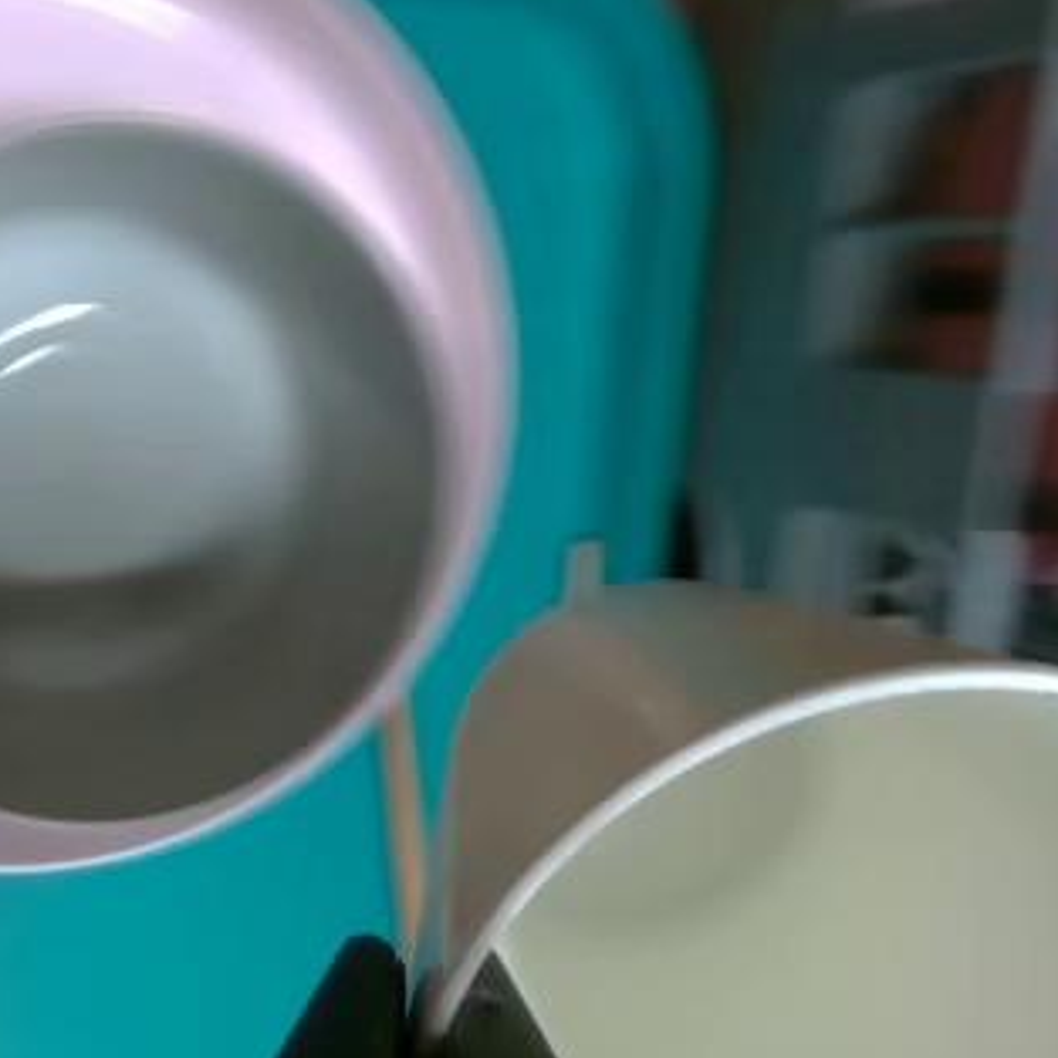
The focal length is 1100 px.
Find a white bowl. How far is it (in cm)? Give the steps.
Pixel: (96, 444)
Edge pixels: (63, 125), (132, 814)
Apparent span = √((132 − 63)² + (814 − 125)²) = 692 px
True span ≈ 12.9 cm
Distance from the camera = focal length × true span / apparent span = 1100 × 12.9 / 692 = 20.5 cm
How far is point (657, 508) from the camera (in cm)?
29.8
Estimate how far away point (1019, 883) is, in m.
0.127
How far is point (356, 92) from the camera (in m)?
0.217
